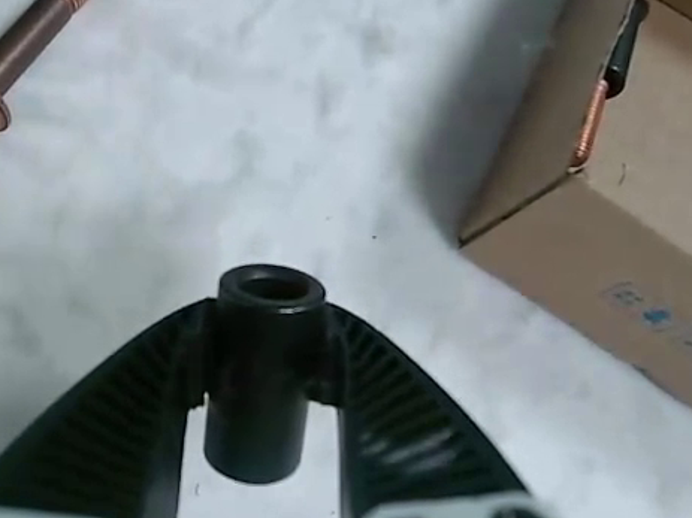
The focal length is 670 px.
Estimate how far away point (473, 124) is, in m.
0.213
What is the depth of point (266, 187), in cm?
18.5
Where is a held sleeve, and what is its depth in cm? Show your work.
Pixel: (260, 396)
Opposite edges: (268, 483), (272, 266)
Size in pixels = sqrt((272 - 268)^2 + (483 - 266)^2) = 217 px
True size ≈ 4.1 cm
Distance = focal length * true size / size in pixels = 670 * 4.1 / 217 = 12.7 cm
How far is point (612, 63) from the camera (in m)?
0.211
